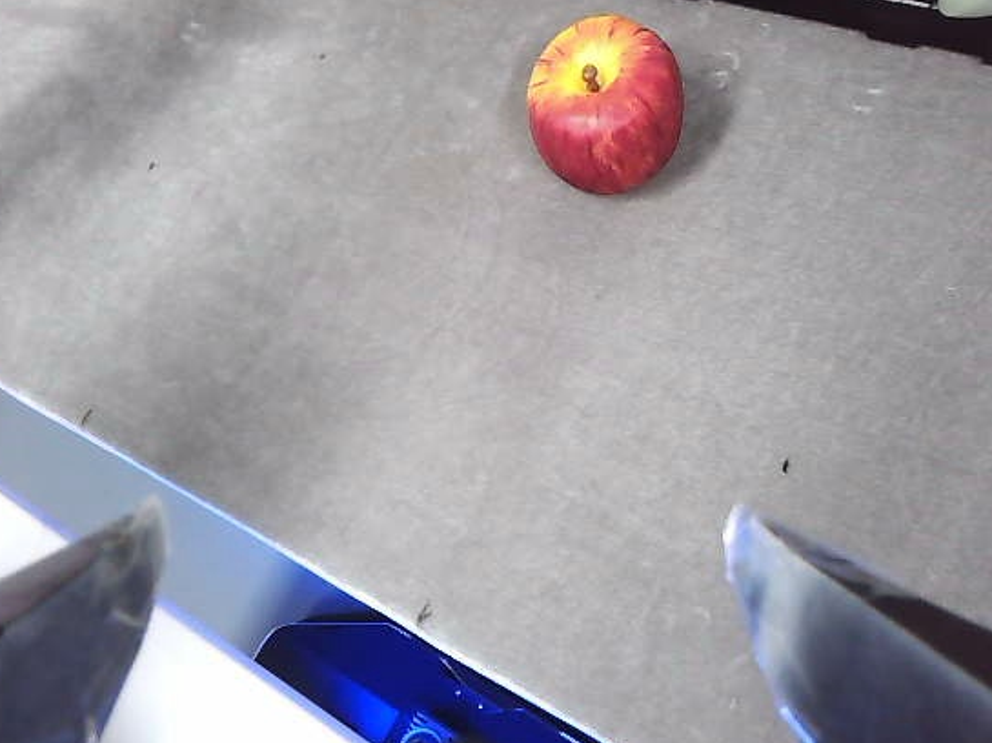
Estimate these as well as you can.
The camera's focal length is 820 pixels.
**Question:** In the real world, how wide is the apple, in centimeters?
**Answer:** Approx. 6.8 cm.

